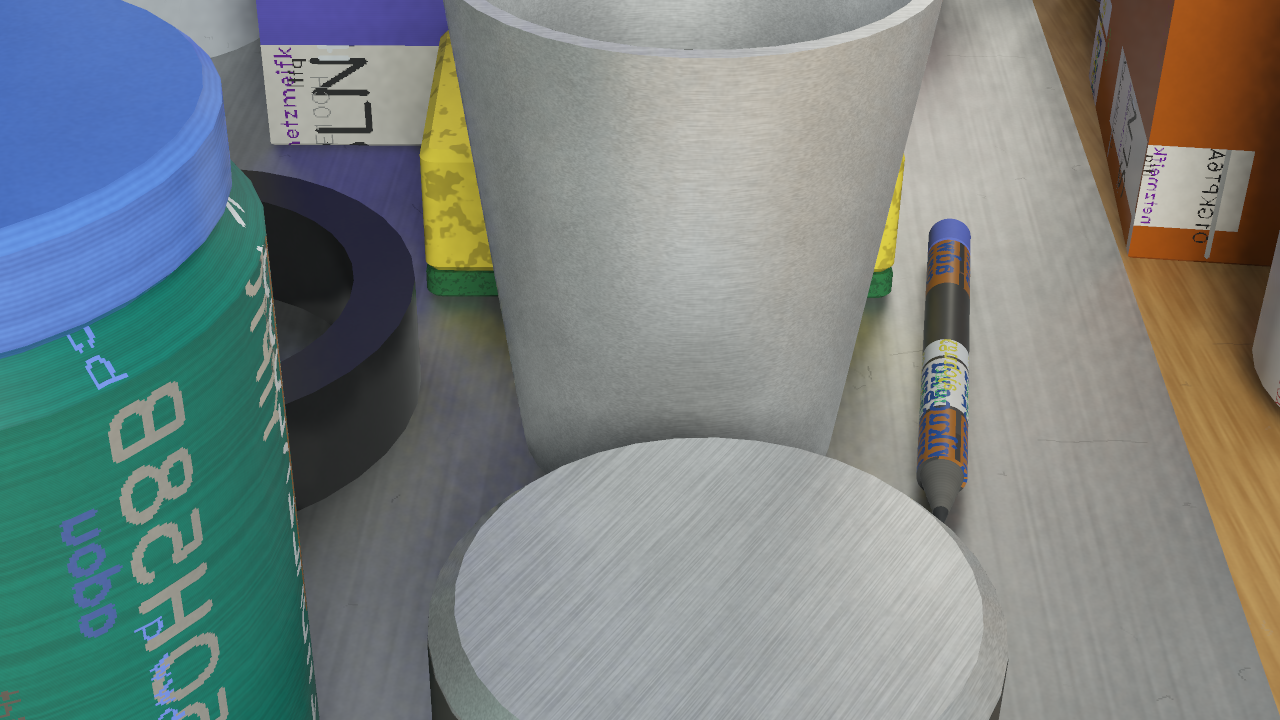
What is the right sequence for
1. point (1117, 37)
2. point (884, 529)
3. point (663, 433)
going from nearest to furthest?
point (884, 529)
point (663, 433)
point (1117, 37)

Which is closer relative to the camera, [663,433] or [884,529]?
[884,529]

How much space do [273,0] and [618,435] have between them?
0.560 ft

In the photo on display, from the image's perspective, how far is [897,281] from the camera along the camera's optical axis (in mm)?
416

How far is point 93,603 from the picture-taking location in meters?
0.213

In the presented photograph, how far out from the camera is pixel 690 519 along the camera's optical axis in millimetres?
288

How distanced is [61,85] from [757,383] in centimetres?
14.3

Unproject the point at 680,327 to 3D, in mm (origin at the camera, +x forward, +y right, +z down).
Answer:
(314, 7, -5)

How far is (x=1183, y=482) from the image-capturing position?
0.356 m

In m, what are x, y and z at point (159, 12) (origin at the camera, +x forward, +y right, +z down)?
(0.495, -0.127, -0.092)

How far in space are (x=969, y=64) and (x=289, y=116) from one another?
185mm

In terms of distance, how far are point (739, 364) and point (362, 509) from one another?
77mm

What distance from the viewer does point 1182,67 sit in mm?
402

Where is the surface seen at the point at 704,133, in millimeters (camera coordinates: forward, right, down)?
(288, 10, -35)

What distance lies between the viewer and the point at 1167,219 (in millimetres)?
422

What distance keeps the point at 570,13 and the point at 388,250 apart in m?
0.062

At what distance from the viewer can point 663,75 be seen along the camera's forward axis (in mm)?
282

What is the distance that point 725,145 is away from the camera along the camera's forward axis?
11.41 inches

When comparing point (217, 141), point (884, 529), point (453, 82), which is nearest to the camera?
point (217, 141)

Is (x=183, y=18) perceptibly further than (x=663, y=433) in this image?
Yes

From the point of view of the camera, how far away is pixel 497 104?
0.992 ft

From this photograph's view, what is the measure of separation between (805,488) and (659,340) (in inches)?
1.53
